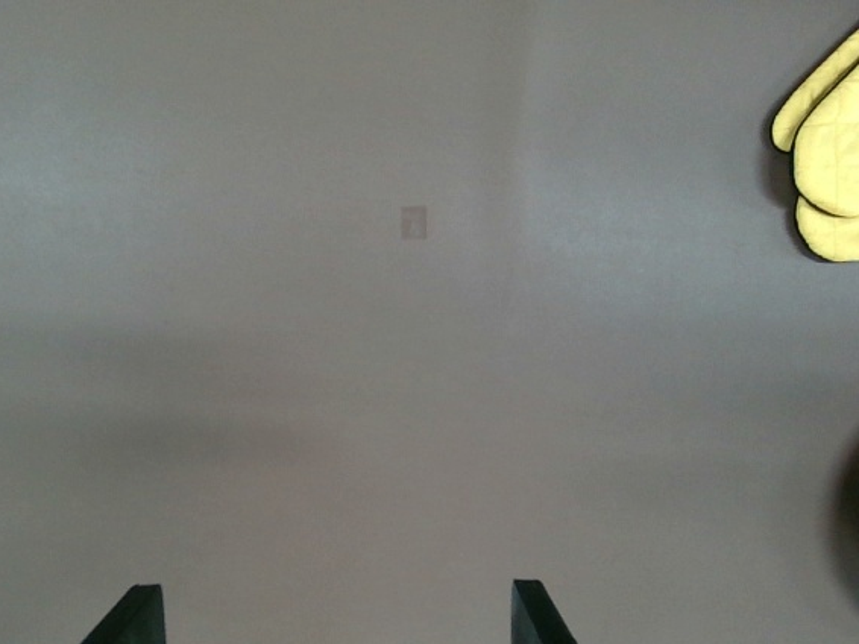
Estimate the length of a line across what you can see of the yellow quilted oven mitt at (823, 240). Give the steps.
Actual size ≈ 3.4 cm
Edges: (819, 254), (833, 216)
Size in the image = √((833 − 819)² + (254 − 216)²) = 40 px
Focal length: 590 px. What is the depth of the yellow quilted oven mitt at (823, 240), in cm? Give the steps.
Depth = focal length × actual size ÷ size in the image = 590 × 3.4 ÷ 40 = 50.1 cm
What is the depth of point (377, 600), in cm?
60.0
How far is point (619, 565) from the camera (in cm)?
59.4
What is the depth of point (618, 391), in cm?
56.4
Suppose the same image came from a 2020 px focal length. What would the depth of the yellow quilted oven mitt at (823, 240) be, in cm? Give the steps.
Depth = focal length × actual size ÷ size in the image = 2020 × 3.4 ÷ 40 = 171.7 cm
